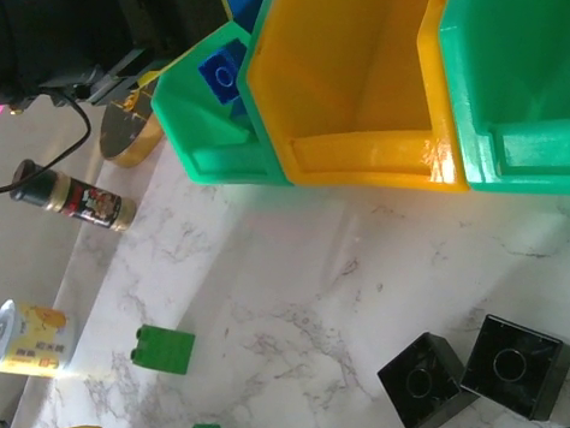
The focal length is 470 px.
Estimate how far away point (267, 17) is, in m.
0.259
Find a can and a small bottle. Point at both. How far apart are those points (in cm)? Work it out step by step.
Can: at (28, 338), depth ≈ 47.6 cm
Small bottle: at (71, 196), depth ≈ 45.3 cm
Difference in the image plane ≈ 15.1 cm
Depth difference = 47.6 − 45.3 = 2.3 cm
Total distance = √(difference in the image plane² + depth difference²) = √(15.1² + 2.3²) = 15.3 cm
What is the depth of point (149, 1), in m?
0.226
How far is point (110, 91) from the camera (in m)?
0.258
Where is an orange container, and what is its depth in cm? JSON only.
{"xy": [354, 77], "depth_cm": 30.3}
